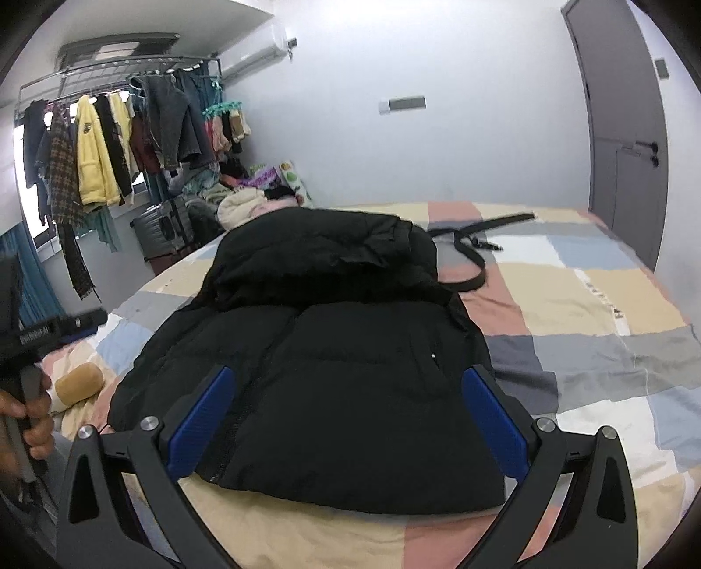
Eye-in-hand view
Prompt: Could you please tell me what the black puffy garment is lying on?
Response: A multicoloured checked bedspread

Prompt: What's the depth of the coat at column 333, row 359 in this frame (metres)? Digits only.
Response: 0.31

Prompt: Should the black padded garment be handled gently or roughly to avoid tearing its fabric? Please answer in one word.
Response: Gently

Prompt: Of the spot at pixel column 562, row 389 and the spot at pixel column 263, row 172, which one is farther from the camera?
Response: spot at pixel column 263, row 172

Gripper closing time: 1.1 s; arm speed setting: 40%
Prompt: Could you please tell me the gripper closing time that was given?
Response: 1.1 s

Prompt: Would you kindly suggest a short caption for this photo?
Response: Black padded jacket on a bed

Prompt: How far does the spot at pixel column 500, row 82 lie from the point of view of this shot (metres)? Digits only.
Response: 1.16

